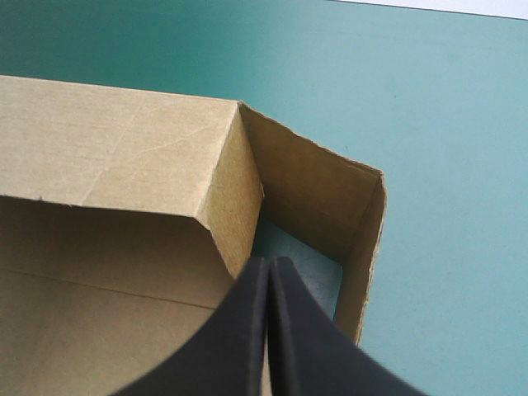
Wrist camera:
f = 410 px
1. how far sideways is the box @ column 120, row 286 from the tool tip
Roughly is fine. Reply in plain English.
Looks like 14 cm left.
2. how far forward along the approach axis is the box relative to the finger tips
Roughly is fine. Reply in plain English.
Approx. 23 cm.
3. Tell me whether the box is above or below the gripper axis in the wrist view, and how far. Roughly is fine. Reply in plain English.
16 cm down in the wrist view.
